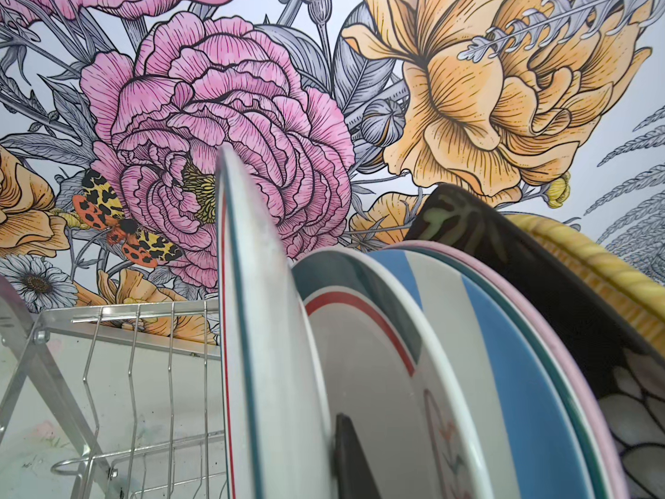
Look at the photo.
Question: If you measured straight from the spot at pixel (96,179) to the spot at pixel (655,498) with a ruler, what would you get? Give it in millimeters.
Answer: ~526 millimeters

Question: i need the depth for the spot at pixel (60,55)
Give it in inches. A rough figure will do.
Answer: ~12 inches

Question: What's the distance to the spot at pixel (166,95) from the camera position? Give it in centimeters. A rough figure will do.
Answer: ~33 centimeters

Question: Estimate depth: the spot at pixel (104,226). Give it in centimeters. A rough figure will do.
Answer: ~42 centimeters

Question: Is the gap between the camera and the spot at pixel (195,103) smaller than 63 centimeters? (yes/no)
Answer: Yes

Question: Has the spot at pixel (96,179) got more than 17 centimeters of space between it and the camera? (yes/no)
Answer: Yes

